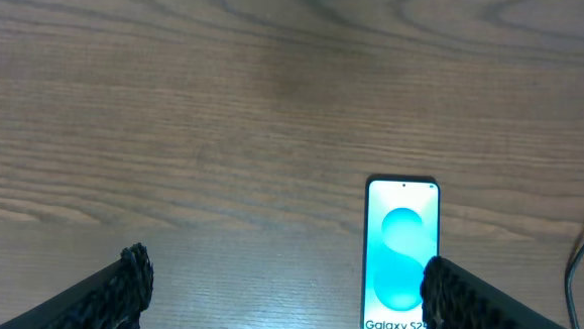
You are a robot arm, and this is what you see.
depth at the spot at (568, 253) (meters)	0.348
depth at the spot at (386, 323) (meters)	0.325
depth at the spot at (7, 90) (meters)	0.326
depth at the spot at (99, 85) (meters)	0.332
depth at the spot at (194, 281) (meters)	0.324
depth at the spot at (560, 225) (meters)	0.350
